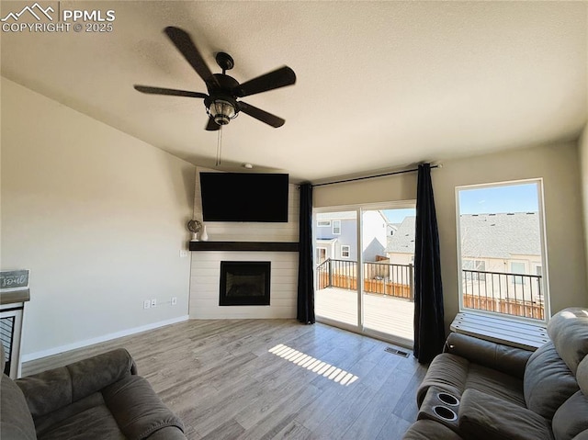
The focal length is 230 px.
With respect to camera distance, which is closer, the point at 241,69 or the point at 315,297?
the point at 241,69

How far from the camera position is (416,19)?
4.29ft

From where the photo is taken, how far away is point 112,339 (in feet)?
10.5

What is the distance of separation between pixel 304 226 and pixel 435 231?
2.06 m

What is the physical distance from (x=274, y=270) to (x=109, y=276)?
8.02ft

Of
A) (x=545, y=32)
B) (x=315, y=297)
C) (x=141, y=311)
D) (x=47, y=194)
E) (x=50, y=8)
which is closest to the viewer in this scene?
(x=545, y=32)

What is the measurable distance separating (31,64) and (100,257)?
7.16 feet

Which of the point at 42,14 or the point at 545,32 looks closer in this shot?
the point at 545,32

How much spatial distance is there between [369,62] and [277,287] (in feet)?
11.9

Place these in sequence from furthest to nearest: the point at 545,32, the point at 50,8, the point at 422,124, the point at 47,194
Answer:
the point at 47,194, the point at 422,124, the point at 50,8, the point at 545,32

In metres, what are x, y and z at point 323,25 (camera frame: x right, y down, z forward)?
(0.18, -1.19, 1.42)

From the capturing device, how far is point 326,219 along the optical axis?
4297 millimetres

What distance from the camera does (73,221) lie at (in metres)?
2.93

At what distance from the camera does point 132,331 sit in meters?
3.40

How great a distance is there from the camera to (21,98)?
2.55m

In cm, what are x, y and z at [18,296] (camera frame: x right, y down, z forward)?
(-263, 73, 222)

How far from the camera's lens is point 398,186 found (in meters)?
3.43

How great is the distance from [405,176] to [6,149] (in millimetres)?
4775

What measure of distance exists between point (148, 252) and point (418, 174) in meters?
4.09

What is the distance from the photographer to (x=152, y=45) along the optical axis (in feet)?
5.67

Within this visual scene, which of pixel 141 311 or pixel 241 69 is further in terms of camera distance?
pixel 141 311

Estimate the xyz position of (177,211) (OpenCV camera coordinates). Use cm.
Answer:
(-199, -14, 398)

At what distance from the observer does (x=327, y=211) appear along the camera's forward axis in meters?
4.25
